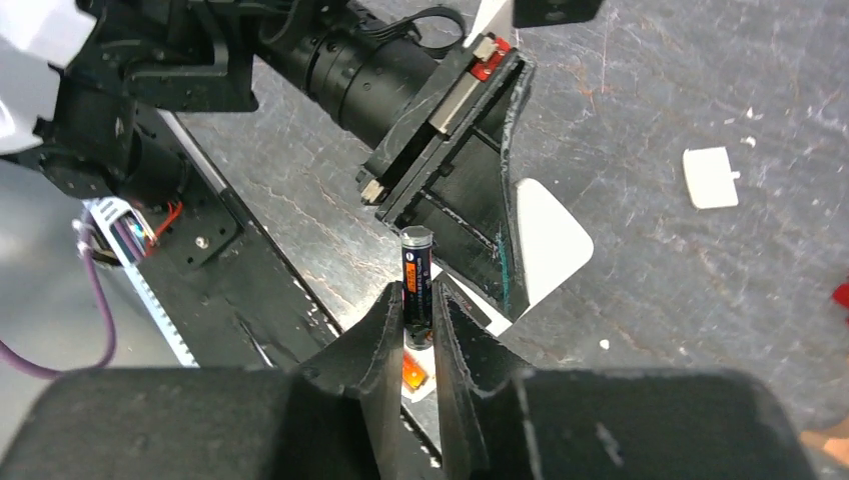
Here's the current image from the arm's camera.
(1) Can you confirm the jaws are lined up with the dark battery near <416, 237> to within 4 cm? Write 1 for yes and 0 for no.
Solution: 1
